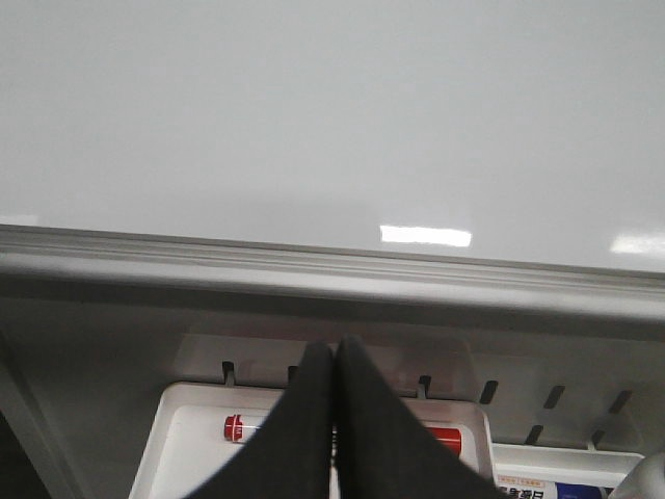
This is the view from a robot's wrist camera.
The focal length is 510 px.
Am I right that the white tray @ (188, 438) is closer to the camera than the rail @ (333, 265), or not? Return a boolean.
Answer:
false
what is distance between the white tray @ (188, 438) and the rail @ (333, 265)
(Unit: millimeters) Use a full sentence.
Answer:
From the white tray @ (188, 438) to the rail @ (333, 265) it is 171 millimeters.
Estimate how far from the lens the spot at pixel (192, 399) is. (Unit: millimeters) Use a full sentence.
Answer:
Measured from the camera, the spot at pixel (192, 399) is 319 millimeters away.
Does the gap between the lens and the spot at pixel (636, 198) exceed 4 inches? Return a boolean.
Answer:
true
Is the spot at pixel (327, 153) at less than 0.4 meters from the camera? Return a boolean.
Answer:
true
